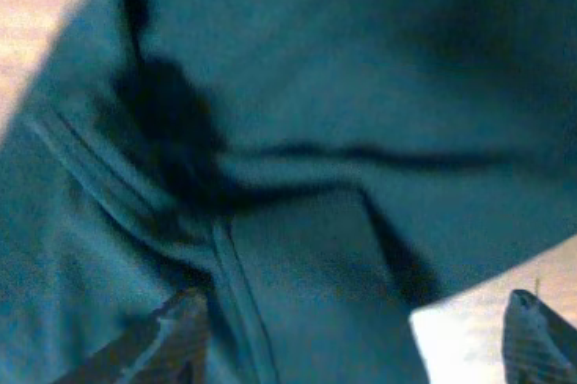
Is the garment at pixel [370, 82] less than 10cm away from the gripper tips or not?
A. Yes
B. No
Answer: B
